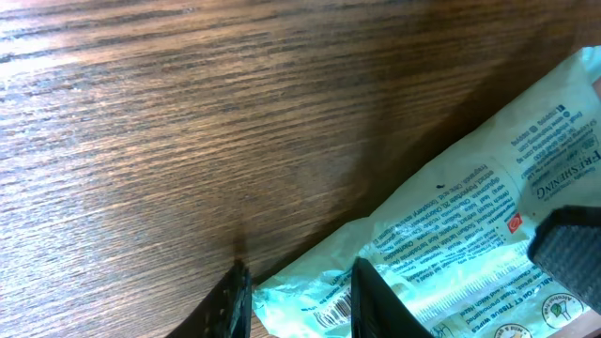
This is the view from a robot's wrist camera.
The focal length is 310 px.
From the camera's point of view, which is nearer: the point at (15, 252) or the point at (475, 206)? The point at (15, 252).
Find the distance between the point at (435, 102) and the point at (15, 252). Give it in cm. 11.6 centimetres.
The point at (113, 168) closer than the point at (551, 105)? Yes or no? Yes.
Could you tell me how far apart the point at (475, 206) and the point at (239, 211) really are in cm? 7.0 centimetres.
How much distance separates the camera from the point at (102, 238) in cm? 7.5 centimetres.
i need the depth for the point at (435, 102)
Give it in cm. 9.2 centimetres.
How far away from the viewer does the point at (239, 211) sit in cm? 8.6 centimetres.
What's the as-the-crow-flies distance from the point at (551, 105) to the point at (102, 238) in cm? 12.9 centimetres.
